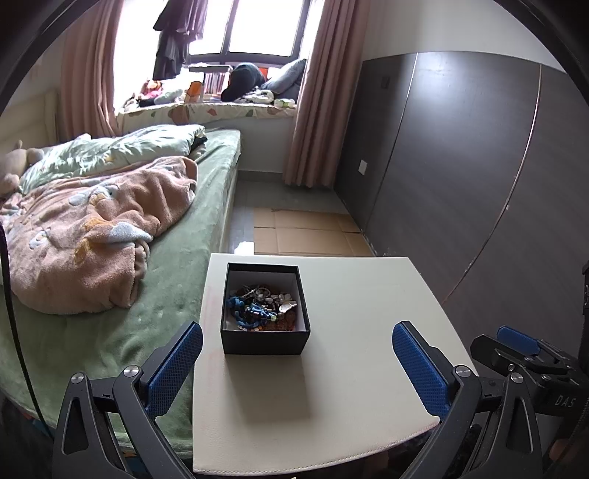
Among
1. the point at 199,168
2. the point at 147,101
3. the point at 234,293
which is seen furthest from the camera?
the point at 147,101

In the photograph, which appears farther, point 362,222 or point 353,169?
point 353,169

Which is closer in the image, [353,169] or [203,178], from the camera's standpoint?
[203,178]

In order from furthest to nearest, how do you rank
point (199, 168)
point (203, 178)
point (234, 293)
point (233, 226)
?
point (233, 226), point (199, 168), point (203, 178), point (234, 293)

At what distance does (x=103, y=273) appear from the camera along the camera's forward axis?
0.250 metres

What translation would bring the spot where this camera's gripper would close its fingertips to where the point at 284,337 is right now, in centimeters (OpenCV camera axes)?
(-1.4, 5.9, 11.9)

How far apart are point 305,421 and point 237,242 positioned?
1.028m

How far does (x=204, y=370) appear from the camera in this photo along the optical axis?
0.238 meters

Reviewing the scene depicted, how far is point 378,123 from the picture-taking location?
44.96 inches

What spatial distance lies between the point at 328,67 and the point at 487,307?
162.5 cm

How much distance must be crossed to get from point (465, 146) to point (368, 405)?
86.9cm

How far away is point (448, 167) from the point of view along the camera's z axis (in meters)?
0.687

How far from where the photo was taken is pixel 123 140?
683mm

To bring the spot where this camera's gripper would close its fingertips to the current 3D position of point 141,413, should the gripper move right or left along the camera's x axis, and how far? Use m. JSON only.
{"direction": "left", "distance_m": 0.045}

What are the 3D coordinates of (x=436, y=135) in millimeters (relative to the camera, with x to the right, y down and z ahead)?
(590, -509, 725)

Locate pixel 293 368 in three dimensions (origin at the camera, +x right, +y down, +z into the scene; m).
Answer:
(-0.004, 0.144, 0.266)

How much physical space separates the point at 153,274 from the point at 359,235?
1.247m

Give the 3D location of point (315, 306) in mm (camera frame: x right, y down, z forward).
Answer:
(30, 80, 356)

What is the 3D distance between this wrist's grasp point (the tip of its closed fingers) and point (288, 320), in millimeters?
179

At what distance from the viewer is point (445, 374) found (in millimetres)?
62

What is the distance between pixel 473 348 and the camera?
0.111 m

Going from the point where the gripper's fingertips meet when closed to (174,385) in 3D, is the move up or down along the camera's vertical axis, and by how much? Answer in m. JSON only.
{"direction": "down", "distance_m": 0.018}

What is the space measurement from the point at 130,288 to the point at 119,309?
0.134ft

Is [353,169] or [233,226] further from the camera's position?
[353,169]

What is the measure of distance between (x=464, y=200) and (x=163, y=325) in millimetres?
919

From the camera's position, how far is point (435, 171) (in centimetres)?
76.4

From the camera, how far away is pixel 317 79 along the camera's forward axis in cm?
119.4
